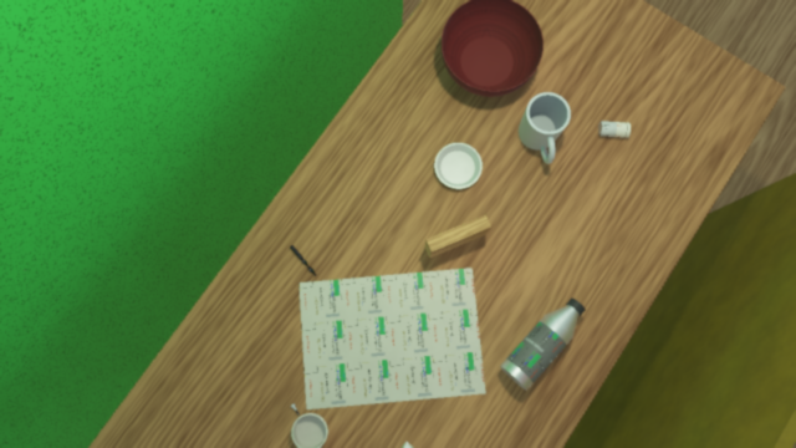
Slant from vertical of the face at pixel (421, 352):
90 degrees
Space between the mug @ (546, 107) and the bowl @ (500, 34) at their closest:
3.4 centimeters
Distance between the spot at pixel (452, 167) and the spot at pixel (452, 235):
15.1 centimeters
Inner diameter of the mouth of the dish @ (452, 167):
7.7 centimeters
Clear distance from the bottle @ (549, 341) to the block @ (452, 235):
16.6 centimeters
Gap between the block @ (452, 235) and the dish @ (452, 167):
6.5 centimeters
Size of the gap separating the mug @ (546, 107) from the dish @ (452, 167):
8.2 centimeters
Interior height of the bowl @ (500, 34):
7.5 centimeters
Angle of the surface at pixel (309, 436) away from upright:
90 degrees
